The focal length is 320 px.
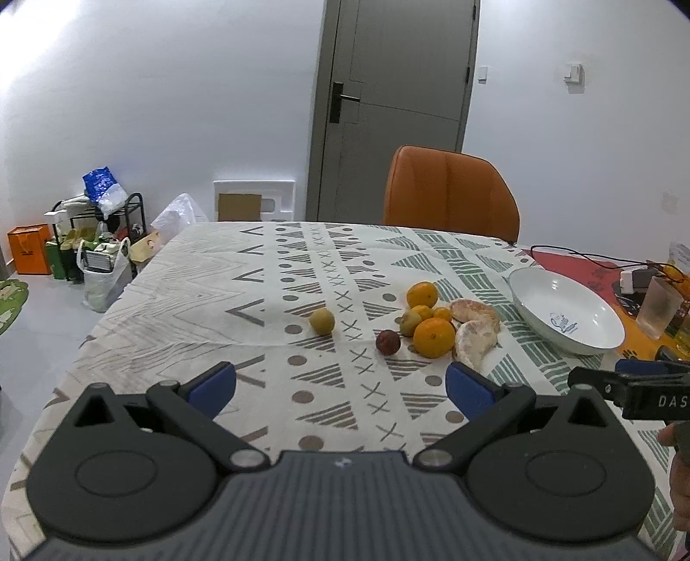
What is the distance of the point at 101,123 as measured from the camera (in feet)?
4.242

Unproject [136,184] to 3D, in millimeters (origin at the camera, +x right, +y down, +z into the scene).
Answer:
(-1207, -612, 1533)

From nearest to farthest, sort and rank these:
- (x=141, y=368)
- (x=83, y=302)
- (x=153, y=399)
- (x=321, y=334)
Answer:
(x=153, y=399) < (x=141, y=368) < (x=321, y=334) < (x=83, y=302)

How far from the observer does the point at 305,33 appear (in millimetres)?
1279

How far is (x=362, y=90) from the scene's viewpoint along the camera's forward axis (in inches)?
58.34

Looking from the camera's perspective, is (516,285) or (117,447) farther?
(516,285)

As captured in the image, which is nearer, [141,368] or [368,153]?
[141,368]

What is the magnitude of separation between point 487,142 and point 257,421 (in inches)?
67.63

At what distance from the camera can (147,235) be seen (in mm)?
1527

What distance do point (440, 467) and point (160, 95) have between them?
1.945 metres

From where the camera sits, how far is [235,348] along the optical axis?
29.9 centimetres

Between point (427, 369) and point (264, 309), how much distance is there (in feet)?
0.607

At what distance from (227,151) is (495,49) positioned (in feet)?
5.153

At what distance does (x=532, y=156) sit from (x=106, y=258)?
2.077 m

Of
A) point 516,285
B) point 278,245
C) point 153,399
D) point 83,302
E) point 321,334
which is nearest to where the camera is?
point 153,399

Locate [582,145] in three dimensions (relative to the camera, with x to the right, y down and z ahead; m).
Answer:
(0.871, -0.516, 0.830)

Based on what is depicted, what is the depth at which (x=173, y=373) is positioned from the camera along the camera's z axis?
0.255 m

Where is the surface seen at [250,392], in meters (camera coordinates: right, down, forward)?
(-0.078, 0.088, 0.255)

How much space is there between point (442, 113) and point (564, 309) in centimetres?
157.8

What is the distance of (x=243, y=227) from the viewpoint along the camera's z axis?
564 millimetres

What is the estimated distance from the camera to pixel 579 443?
0.053m

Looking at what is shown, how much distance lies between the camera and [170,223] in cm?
146.1

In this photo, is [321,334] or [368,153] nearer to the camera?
[321,334]
